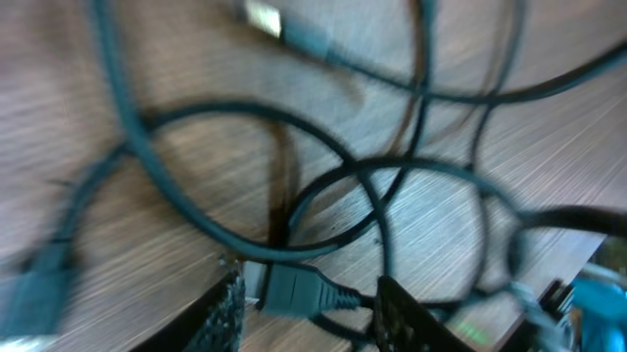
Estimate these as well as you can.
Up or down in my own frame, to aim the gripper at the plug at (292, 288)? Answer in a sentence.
To aim directly at the plug at (292, 288), the end effector must shift, in its own frame, down.
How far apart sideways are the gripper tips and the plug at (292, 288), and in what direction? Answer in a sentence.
The left-right offset of the plug at (292, 288) with respect to the end effector is 0.3 inches to the left.
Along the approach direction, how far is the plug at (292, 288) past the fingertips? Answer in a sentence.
The along-axis distance from the fingertips to the plug at (292, 288) works out to 1.1 inches.
